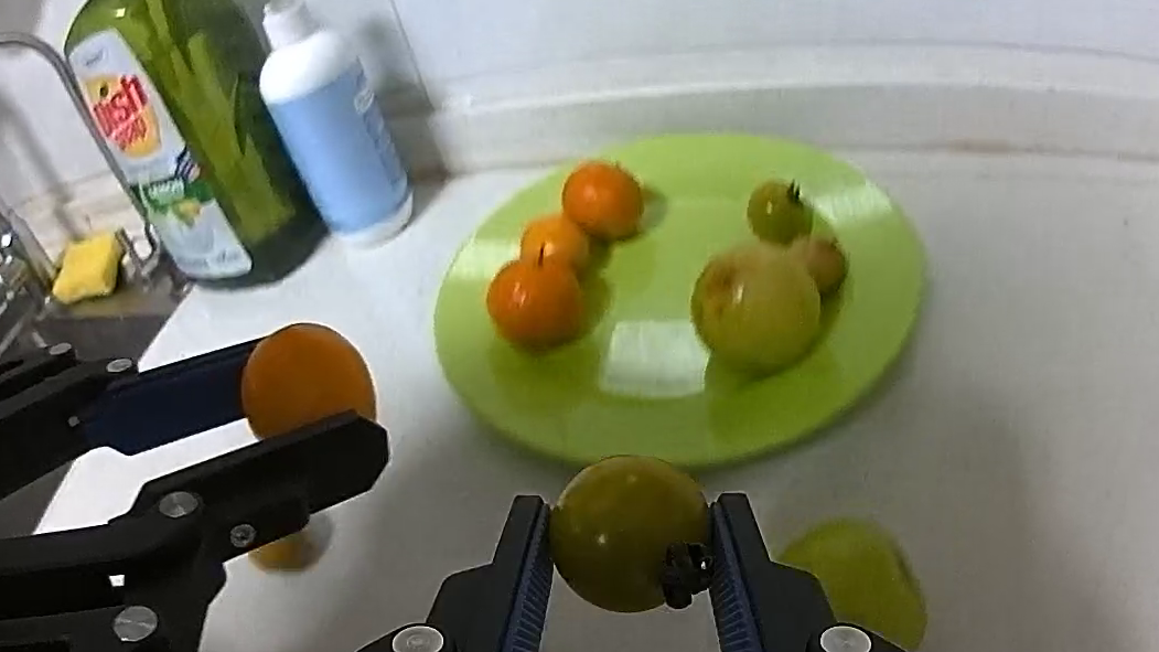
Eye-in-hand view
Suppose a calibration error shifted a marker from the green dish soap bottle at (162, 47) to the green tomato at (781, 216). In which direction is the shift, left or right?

right

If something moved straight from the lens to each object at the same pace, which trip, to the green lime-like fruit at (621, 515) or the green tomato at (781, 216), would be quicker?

the green lime-like fruit

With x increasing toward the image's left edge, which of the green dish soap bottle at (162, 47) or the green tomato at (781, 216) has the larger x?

the green dish soap bottle

